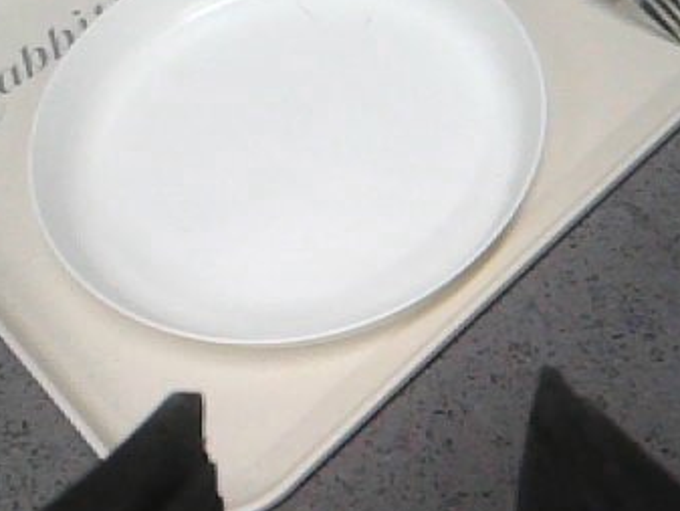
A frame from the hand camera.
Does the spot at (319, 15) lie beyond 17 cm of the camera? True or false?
True.
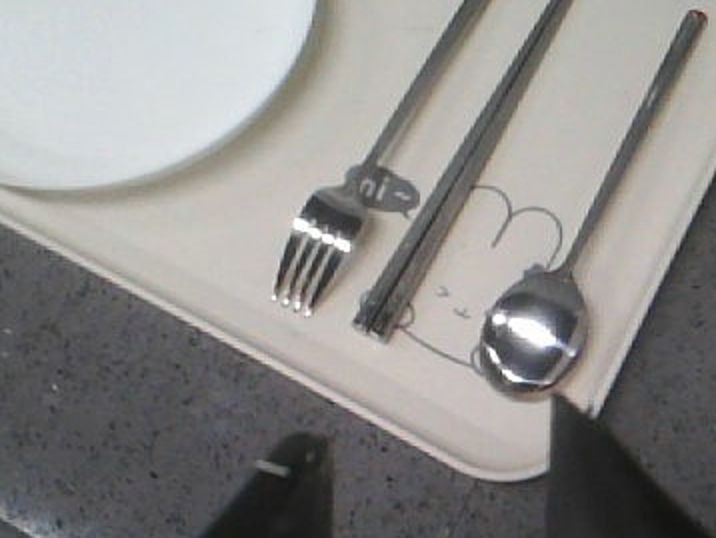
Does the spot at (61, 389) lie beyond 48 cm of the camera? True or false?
False.
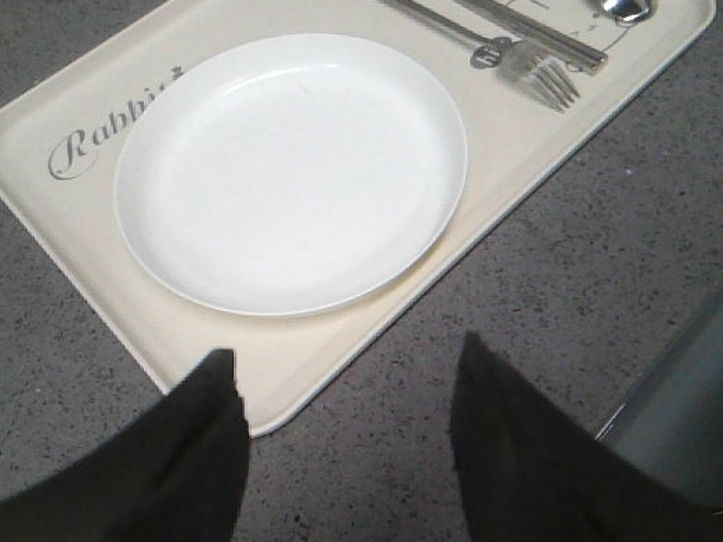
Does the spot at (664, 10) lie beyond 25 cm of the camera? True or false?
True.
